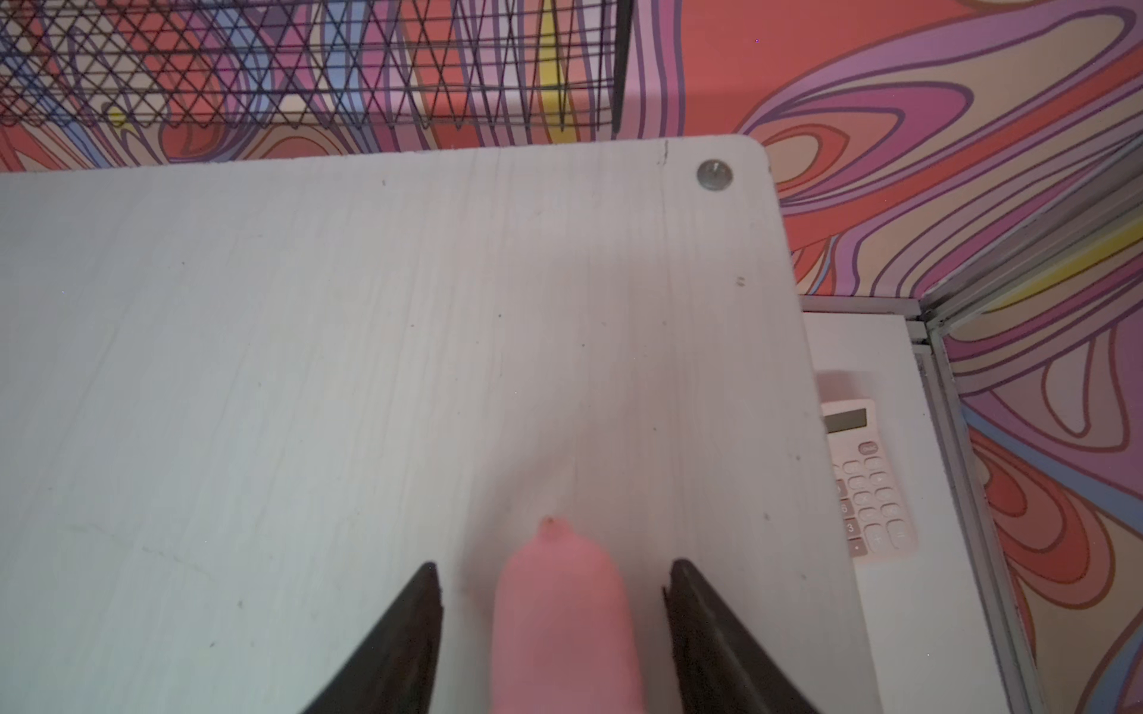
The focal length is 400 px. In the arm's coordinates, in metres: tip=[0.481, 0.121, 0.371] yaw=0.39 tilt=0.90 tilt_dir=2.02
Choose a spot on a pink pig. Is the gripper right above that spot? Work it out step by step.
Pink pig: at (565, 658)
Spot straight below the gripper: (554, 584)
Offset right in the picture ≈ 0.003 m
Offset up in the picture ≈ -0.010 m
Picture right, in the arm's axes = (cos(yaw), sin(yaw)) = (cos(0.39), sin(0.39)) = (0.925, 0.380)
Picture up, in the arm's axes = (-sin(yaw), cos(yaw)) = (-0.380, 0.925)
Move = offset right * picture right + offset up * picture up = 0.003 * (0.925, 0.380) + (-0.010) * (-0.380, 0.925) = (0.007, -0.008) m
New position = tip + move = (0.481, 0.121) + (0.007, -0.008) = (0.488, 0.113) m
Length of the move = sqrt(0.007^2 + (-0.008)^2) = 0.011 m
Lined up (within 0.02 m)? 0.011 < 0.02, so yes
